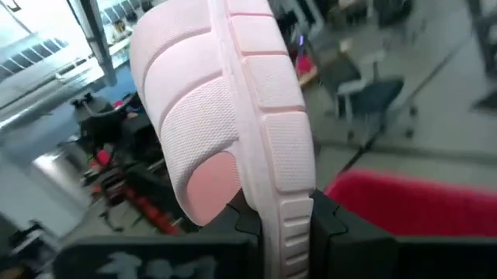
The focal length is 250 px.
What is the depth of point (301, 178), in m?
0.078
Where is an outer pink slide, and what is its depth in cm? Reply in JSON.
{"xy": [216, 81], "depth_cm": 8.7}
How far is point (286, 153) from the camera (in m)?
0.079
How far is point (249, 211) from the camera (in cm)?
7.1
